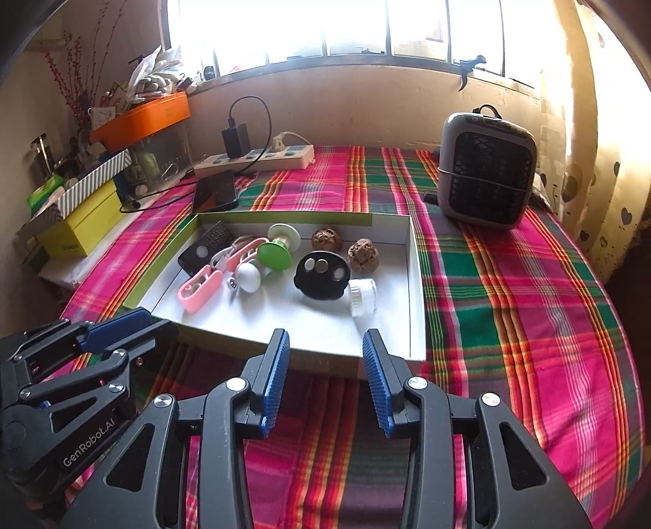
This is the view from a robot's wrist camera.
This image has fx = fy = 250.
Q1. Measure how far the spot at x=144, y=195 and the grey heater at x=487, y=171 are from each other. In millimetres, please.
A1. 661 mm

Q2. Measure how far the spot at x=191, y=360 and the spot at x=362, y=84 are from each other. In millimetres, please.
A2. 580 mm

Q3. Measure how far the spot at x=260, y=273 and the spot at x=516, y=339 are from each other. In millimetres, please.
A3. 239 mm

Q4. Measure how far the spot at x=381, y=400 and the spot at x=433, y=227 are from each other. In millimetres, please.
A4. 240 mm

